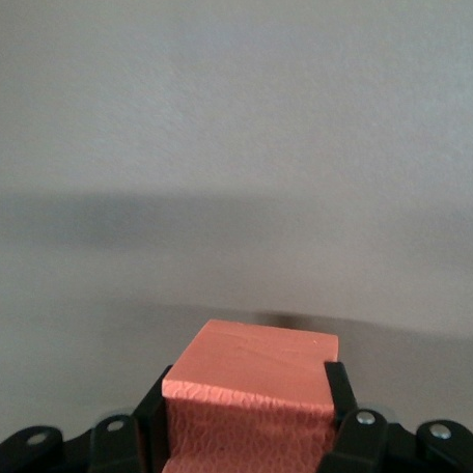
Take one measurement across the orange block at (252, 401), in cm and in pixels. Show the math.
Actual size ≈ 5.1 cm
Edges: (167, 399), (332, 403)
Size in pixels = √((332 - 167)² + (403 - 399)²) = 165 px
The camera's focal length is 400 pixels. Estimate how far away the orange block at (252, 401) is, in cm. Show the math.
Depth = focal length × actual size / size in pixels = 400 × 5.1 / 165 = 12.4 cm
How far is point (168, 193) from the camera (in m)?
0.219
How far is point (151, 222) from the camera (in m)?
0.223
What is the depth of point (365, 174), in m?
0.201
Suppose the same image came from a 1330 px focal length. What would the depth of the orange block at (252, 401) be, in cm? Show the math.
Depth = focal length × actual size / size in pixels = 1330 × 5.1 / 165 = 41.1 cm
